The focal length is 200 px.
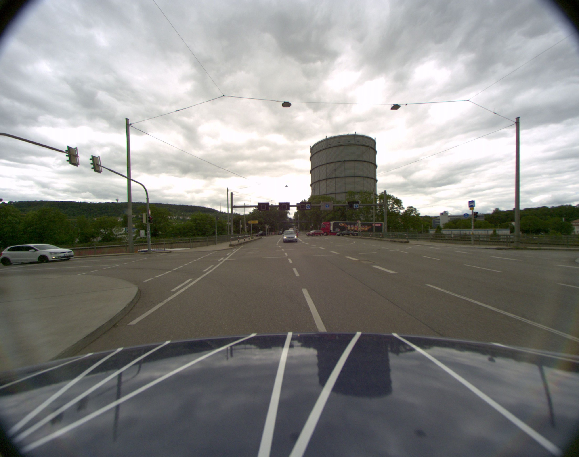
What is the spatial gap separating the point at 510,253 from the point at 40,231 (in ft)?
303

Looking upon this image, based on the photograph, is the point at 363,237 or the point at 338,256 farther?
the point at 363,237

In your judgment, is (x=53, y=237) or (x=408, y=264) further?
(x=53, y=237)

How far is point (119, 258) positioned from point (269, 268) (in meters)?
13.6

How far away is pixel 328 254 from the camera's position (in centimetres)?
1357

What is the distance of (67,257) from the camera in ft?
49.9

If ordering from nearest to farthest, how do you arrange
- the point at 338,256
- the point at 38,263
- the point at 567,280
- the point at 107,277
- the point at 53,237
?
the point at 567,280 → the point at 107,277 → the point at 338,256 → the point at 38,263 → the point at 53,237

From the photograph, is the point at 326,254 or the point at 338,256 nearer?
the point at 338,256

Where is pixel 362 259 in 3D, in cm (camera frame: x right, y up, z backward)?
(392, -158, -1113)

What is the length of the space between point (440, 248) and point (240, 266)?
1620 cm

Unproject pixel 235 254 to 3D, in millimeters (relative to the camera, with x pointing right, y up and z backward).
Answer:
(-4053, -1786, -14978)

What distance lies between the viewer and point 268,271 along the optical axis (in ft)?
27.9

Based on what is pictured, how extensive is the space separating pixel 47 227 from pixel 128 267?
74.8m

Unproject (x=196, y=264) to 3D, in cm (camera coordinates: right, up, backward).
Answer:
(-517, -186, -1113)

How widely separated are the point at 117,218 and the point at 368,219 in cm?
7920

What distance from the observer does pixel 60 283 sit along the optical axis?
715cm

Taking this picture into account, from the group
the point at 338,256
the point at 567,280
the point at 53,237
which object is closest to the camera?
the point at 567,280

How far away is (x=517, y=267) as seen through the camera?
841 cm

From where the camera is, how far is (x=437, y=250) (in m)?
15.6

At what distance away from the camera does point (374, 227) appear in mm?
48876

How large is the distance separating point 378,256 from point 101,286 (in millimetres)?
12550

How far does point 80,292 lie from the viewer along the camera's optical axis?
221 inches

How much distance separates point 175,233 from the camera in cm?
6006
